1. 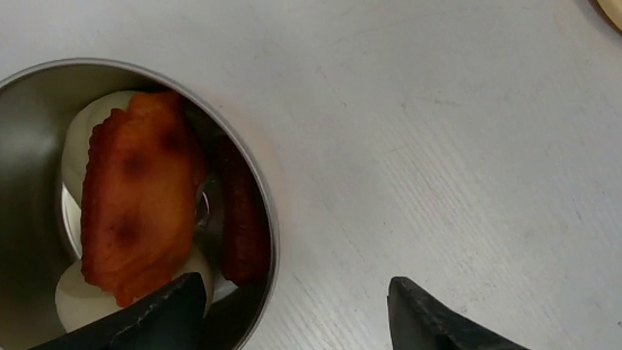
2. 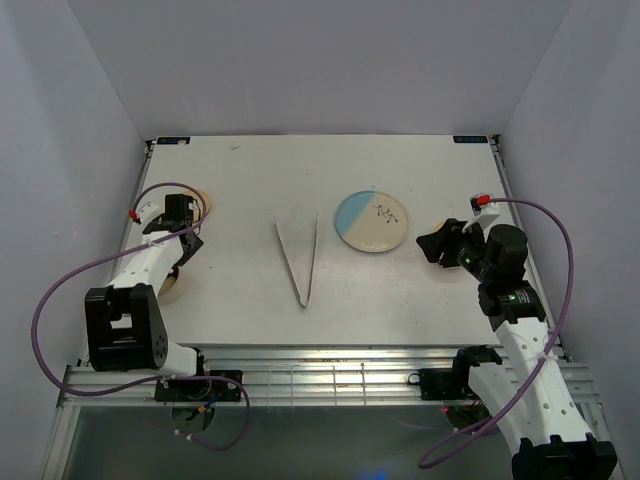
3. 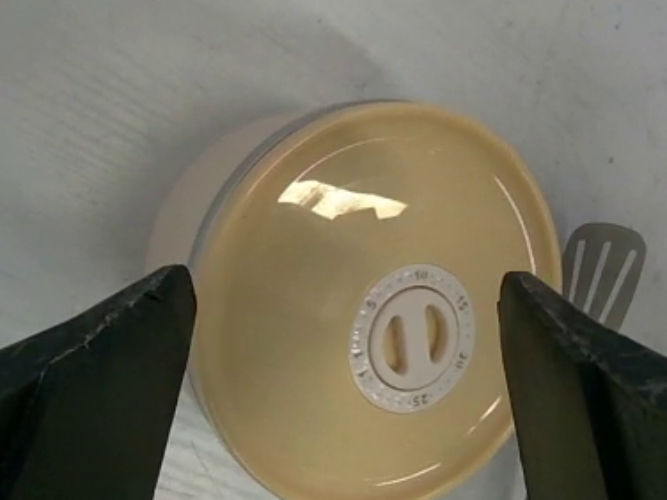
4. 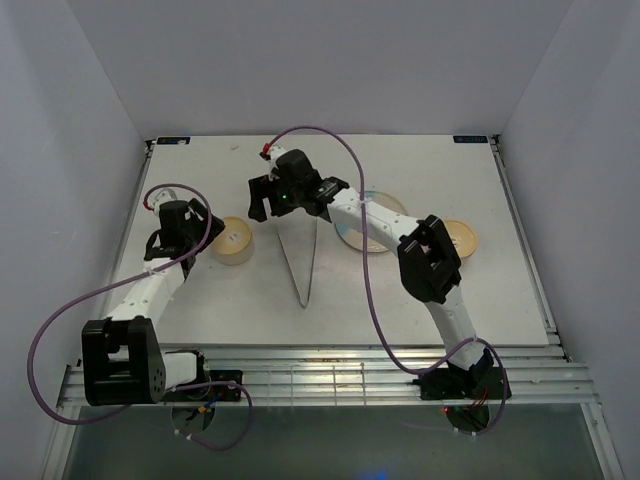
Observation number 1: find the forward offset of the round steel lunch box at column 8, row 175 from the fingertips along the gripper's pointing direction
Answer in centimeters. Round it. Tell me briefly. 4 cm along the approach axis.
